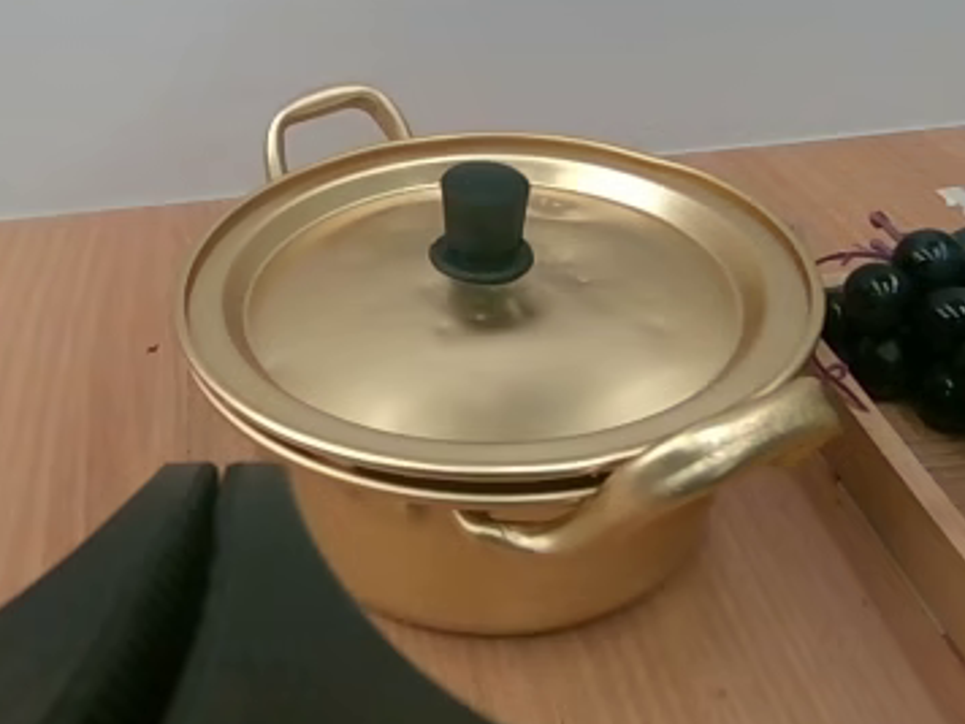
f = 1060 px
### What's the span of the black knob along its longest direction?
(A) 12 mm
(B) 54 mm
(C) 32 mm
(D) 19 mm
C

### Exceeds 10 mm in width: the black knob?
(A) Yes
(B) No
A

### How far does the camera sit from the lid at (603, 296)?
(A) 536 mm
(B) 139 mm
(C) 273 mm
C

